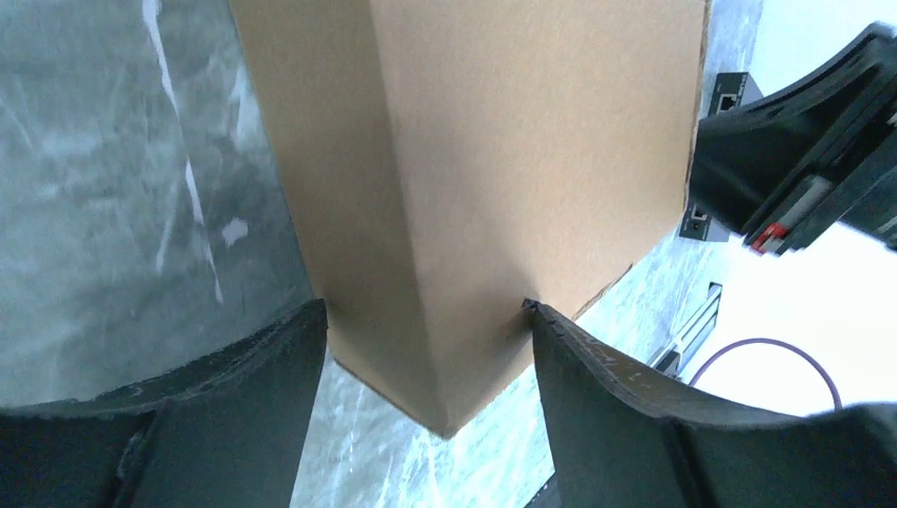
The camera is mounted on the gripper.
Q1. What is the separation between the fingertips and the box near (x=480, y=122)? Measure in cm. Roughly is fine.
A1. 6 centimetres in a straight line.

